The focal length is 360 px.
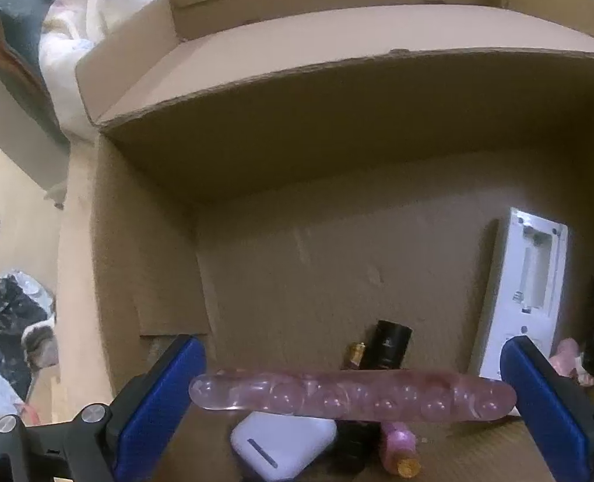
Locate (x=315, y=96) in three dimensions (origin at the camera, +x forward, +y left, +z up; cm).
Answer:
(13.9, -0.6, 5.9)

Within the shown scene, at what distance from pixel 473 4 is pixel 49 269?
115.5cm

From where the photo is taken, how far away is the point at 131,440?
0.226 feet

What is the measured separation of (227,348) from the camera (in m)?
0.206

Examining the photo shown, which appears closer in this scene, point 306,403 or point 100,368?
point 306,403

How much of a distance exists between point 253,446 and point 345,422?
0.053 meters

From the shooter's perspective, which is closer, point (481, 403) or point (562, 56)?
point (481, 403)

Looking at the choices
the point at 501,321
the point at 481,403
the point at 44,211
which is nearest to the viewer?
the point at 481,403

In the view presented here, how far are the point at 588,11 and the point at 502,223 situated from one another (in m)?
0.166

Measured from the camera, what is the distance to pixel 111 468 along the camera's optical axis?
59 millimetres

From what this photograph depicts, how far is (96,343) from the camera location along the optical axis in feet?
0.793

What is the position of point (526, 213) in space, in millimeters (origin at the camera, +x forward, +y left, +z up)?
(185, -137, 16)

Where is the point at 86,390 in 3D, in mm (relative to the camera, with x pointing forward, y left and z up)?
(229, 169, -115)

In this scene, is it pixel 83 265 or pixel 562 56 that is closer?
pixel 562 56

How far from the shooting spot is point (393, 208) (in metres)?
0.214

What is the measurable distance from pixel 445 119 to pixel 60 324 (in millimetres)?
333

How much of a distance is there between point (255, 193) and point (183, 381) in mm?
144

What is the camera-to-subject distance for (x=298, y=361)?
19.9cm

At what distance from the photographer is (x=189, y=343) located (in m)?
0.108

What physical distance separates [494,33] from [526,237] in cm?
12.0

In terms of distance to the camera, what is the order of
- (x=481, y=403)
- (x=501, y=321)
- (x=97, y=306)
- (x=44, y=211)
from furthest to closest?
1. (x=44, y=211)
2. (x=501, y=321)
3. (x=97, y=306)
4. (x=481, y=403)

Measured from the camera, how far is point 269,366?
20.1cm

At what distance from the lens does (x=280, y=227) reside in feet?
0.718
